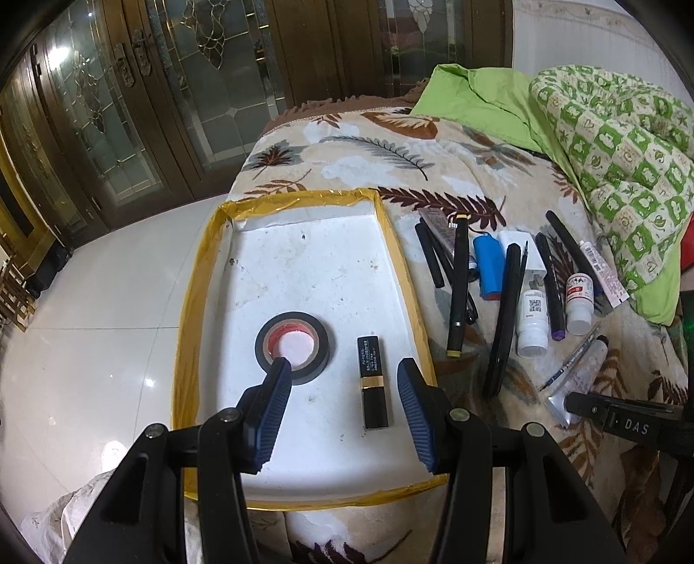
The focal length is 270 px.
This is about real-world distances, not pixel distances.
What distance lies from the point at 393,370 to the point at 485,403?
84mm

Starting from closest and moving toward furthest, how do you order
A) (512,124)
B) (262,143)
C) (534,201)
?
(534,201)
(512,124)
(262,143)

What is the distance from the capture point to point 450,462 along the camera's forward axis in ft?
0.202

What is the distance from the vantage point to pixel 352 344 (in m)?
0.223

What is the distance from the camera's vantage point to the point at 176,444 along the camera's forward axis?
64mm

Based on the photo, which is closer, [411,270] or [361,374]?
[361,374]

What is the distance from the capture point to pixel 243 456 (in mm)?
63

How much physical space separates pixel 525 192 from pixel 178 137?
1.386m

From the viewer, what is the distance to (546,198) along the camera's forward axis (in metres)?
0.306

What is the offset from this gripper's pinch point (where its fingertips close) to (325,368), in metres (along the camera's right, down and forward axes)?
(-0.016, 0.027, 0.081)

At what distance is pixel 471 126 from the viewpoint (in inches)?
16.05

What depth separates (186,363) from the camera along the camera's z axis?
0.587 feet

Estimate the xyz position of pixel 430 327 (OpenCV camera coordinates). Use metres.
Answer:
(0.076, 0.031, 0.229)

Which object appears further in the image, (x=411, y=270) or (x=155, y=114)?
(x=155, y=114)

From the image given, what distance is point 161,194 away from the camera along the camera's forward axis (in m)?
1.183

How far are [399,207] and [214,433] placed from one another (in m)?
0.313

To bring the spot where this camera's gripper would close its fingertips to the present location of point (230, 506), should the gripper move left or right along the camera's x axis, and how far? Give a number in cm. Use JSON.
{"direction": "left", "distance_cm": 2.5}

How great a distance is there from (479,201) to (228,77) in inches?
43.89

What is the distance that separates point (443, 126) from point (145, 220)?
5.406ft

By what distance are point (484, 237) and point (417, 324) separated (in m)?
0.130

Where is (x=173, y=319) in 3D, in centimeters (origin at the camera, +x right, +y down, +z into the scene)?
(-60.4, 9.3, 80.2)

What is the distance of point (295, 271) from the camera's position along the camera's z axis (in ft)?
0.892

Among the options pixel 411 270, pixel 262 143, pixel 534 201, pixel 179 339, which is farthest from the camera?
pixel 262 143

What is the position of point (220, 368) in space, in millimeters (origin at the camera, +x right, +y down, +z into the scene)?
(-110, 67, 211)

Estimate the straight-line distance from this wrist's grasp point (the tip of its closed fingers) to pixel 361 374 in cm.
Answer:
7.0

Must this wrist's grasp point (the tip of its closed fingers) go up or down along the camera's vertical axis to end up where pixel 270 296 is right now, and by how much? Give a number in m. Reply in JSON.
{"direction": "up", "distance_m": 0.031}

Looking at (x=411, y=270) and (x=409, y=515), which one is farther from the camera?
(x=411, y=270)
